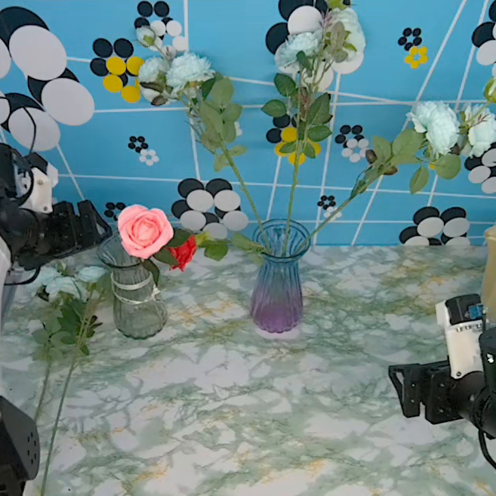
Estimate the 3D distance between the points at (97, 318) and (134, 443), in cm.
28.4
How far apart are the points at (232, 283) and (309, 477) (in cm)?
45.1
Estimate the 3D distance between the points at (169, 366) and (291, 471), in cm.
30.1
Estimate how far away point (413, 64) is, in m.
0.945
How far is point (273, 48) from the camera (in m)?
0.908
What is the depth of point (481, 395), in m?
0.598
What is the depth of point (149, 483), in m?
0.915
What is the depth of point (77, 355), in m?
1.043
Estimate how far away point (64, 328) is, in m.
1.056
